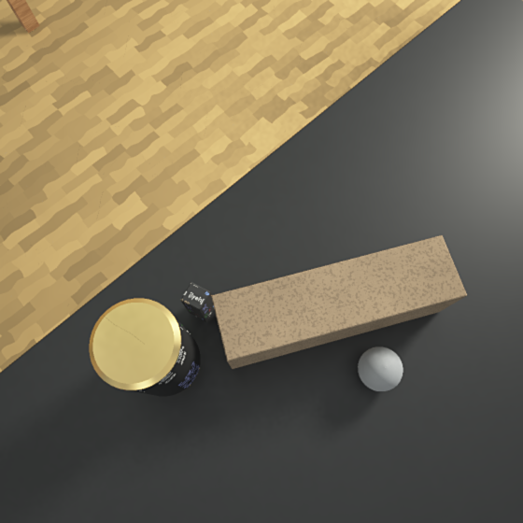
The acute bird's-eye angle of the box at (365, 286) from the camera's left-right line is 15°.
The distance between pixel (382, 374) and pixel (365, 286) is 79 mm.
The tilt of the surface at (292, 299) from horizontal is 0°.
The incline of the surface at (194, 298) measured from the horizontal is 0°.
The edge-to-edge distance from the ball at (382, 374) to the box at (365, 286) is 17 mm.
